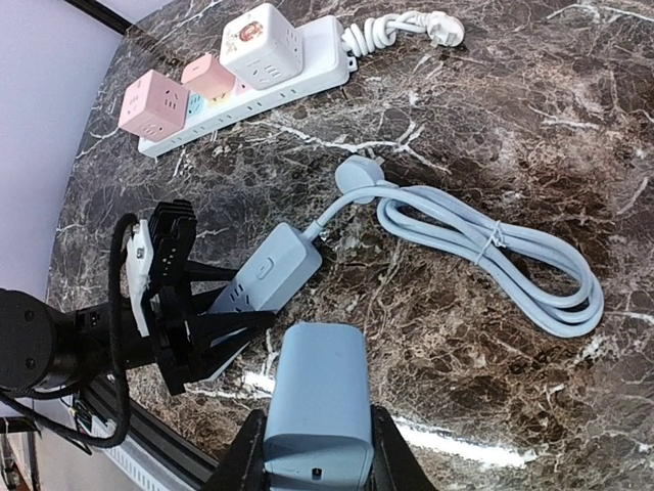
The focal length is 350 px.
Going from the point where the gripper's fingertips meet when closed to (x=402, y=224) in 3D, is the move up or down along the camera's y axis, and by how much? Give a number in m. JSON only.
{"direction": "up", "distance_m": 0.068}

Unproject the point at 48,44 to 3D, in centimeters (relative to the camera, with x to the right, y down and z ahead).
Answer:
(-61.3, -45.9, 54.2)

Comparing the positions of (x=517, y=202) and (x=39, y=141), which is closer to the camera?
(x=517, y=202)

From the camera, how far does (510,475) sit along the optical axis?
0.623ft

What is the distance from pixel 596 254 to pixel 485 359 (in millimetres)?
110

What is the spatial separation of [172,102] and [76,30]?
0.584 metres

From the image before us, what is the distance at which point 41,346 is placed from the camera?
0.148 meters

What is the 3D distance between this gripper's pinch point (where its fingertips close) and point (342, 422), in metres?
0.020

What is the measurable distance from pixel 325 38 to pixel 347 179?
0.155m

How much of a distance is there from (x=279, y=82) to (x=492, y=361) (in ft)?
0.987

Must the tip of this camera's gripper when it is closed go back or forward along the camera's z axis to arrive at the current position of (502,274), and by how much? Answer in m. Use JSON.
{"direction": "forward", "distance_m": 0.117}

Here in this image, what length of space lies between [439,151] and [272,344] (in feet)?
0.712

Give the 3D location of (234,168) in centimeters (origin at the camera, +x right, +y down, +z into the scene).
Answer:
(-8.9, -8.4, 36.4)

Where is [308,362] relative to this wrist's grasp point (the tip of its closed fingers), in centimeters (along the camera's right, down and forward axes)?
(-0.3, -1.9, 0.2)

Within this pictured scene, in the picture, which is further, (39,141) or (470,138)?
(39,141)

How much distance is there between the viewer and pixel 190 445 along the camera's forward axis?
33.1 cm

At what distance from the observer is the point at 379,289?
26.6 cm

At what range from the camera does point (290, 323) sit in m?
0.298

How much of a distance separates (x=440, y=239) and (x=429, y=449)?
156 millimetres

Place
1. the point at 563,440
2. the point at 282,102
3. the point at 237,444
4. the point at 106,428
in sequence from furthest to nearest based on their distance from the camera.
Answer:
1. the point at 106,428
2. the point at 282,102
3. the point at 563,440
4. the point at 237,444

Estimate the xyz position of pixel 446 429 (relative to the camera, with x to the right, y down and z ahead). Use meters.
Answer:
(0.094, 0.133, 0.221)

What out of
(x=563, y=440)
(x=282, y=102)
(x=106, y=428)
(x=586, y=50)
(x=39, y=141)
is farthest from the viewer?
(x=39, y=141)

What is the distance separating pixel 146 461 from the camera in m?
0.359

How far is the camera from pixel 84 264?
0.510 m

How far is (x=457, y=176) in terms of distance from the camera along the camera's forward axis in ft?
0.825

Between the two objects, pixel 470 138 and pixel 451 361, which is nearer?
pixel 451 361

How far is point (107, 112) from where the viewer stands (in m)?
0.580
